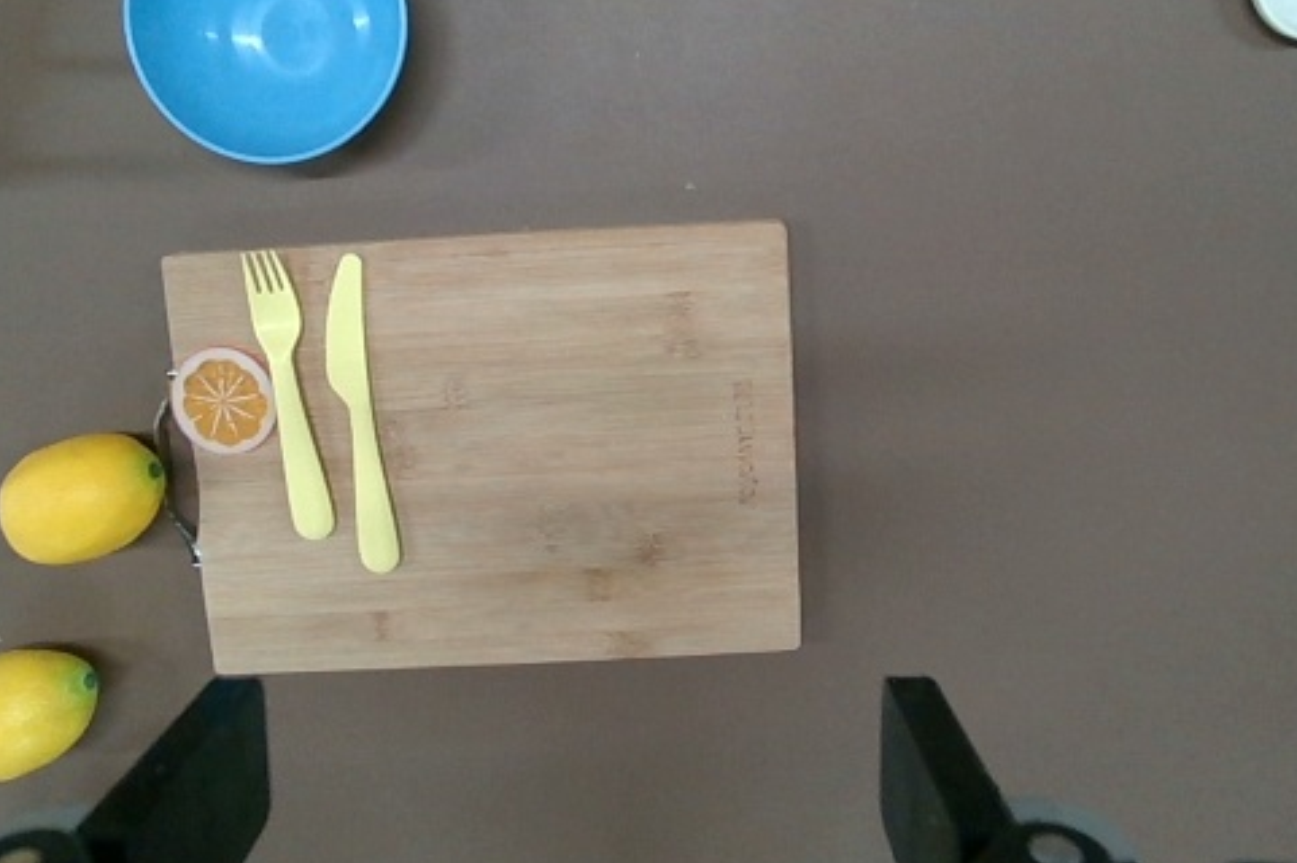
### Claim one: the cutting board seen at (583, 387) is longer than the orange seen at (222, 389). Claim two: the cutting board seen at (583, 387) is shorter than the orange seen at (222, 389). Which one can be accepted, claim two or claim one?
claim one

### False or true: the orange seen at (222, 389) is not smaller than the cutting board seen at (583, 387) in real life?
false

